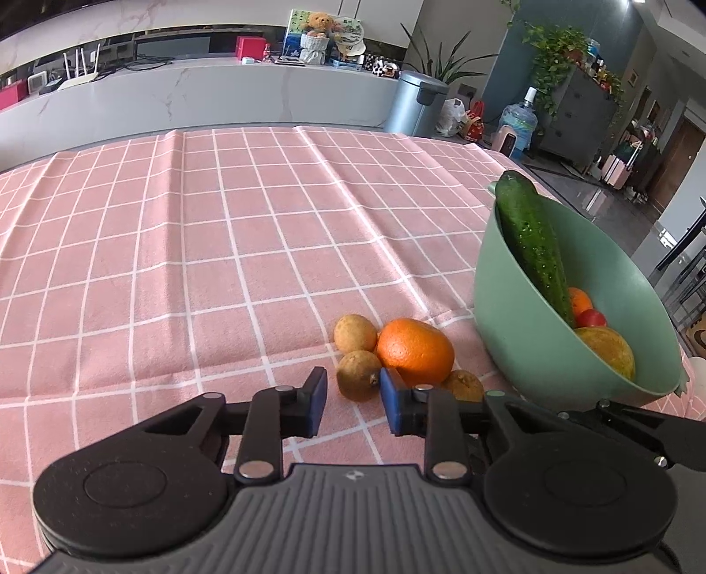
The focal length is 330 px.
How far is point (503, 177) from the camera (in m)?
0.18
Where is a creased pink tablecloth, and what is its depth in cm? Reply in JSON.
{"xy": [176, 265], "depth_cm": 20.0}
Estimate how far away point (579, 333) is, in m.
0.17
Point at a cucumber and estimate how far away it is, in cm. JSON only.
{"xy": [534, 242], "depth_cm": 18.5}
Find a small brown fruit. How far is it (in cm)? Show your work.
Position in the image: (358, 375)
Opposite edges: (353, 400), (362, 350)
Span in pixels = sqrt((362 - 353)^2 + (400 - 350)^2) = 51 px
Physical span ≈ 2.6 cm
Depth = focal length * physical span / span in pixels = 330 * 2.6 / 51 = 16.8 cm
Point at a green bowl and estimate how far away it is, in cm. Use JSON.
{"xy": [508, 318], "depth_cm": 17.0}
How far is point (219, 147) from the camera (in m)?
0.33
